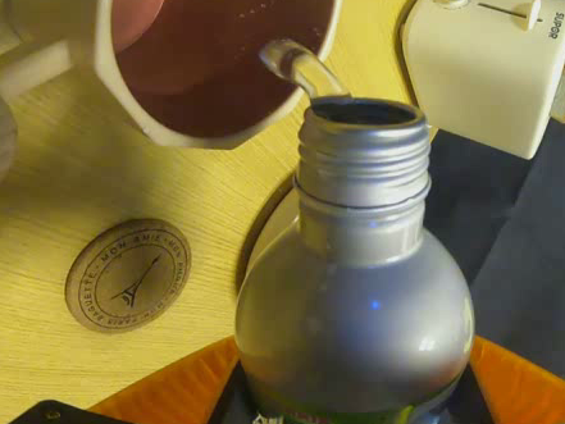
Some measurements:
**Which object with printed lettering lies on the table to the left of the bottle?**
A round coaster lies on the table to the left of the bottle.

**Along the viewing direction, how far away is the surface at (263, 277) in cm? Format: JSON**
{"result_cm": 10.4}

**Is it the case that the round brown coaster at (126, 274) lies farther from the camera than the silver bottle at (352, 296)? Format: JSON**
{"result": true}

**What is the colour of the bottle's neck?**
The bottle's neck is silver.

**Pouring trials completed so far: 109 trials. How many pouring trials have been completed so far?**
109 trials.

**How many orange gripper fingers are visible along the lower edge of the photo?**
Two orange gripper fingers are visible.

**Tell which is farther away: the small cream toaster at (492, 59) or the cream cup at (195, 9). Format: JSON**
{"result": "small cream toaster"}

